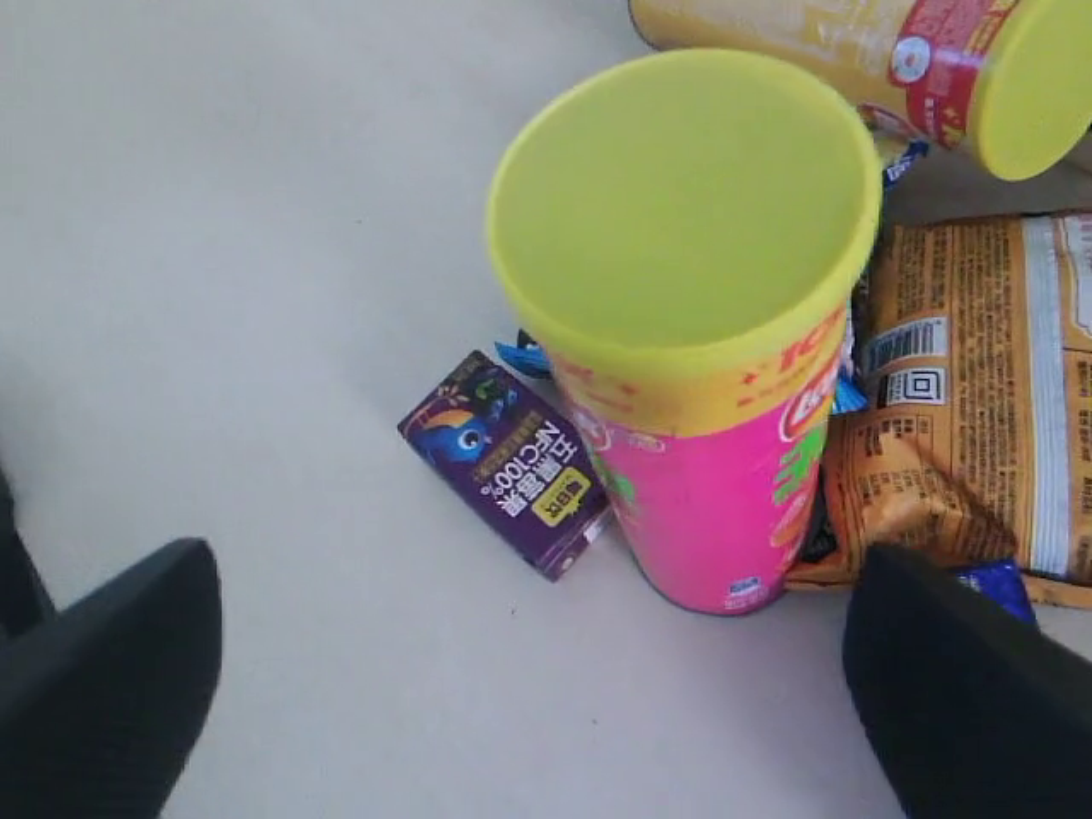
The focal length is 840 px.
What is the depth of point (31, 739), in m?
0.076
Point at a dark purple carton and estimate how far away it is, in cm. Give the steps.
Pixel: (509, 453)
Opposite edges: (440, 385), (593, 537)
Span in the image = sqrt((593 - 440)^2 + (537 - 385)^2) = 216 px
Actual span: about 9.2 cm
Depth = focal length * actual span / span in the image = 840 * 9.2 / 216 = 35.8 cm
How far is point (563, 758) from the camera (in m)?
0.310
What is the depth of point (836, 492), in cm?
29.9
